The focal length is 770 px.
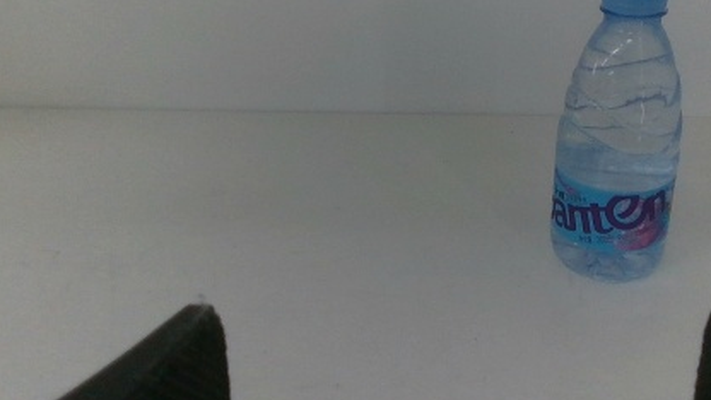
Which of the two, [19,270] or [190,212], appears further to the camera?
[190,212]

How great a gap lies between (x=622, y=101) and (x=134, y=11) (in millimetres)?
415

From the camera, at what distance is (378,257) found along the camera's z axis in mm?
473

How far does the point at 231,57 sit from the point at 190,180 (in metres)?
0.13

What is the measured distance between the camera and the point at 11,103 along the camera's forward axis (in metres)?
0.70

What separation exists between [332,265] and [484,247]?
0.311 ft

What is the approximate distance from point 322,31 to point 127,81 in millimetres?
176

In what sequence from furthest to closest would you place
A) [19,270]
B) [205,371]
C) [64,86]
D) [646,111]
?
[64,86], [19,270], [646,111], [205,371]

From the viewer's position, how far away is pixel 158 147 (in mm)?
612

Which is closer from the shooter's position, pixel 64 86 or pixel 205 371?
pixel 205 371

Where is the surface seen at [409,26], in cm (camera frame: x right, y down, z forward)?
(4.3, -13.9, 61.0)

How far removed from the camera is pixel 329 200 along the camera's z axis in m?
0.53

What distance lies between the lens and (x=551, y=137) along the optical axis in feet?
1.97

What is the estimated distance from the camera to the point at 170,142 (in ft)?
2.03

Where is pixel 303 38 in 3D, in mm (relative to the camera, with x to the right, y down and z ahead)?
(-42, -131, 628)

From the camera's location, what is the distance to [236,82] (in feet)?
2.16

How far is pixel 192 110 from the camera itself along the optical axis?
0.67 metres

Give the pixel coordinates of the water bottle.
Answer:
(619, 132)
